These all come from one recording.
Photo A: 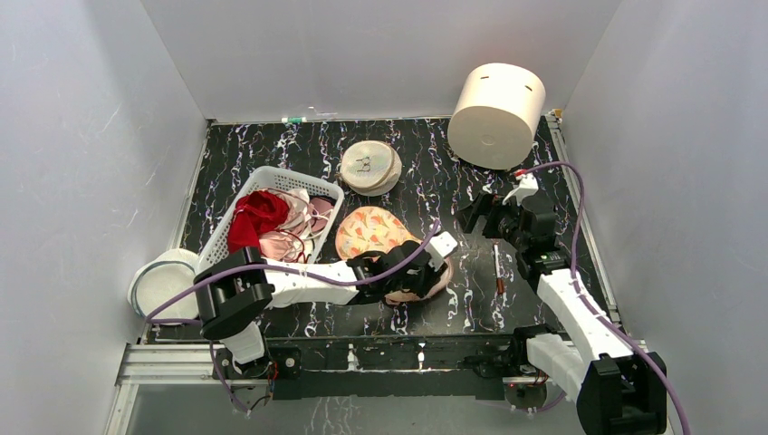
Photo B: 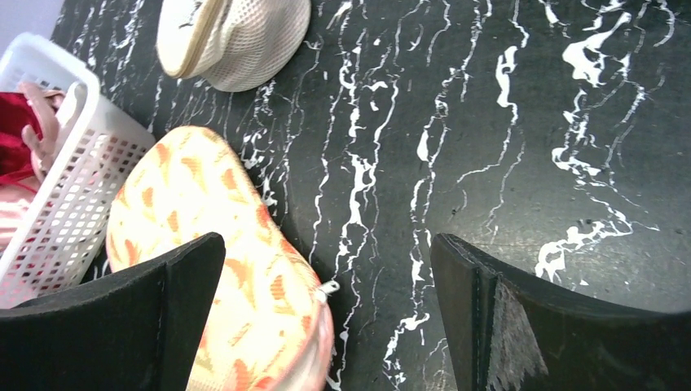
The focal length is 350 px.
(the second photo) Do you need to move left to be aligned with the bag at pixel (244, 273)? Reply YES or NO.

YES

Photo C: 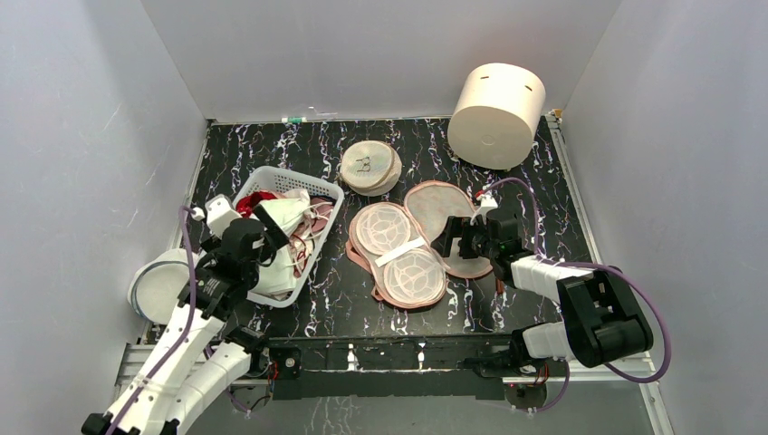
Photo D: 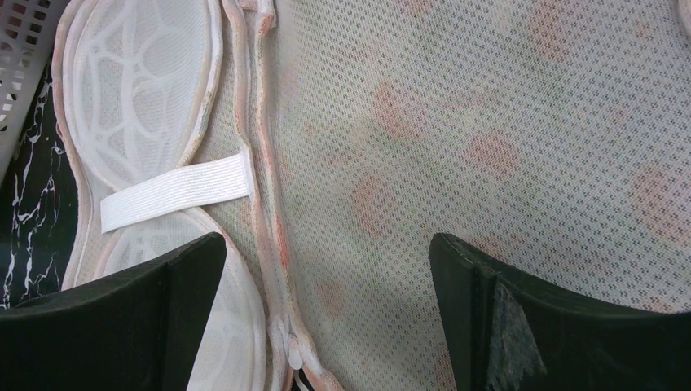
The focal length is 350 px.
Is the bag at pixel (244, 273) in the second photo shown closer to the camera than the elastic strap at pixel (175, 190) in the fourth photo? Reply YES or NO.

NO

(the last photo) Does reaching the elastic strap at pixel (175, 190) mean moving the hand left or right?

Left

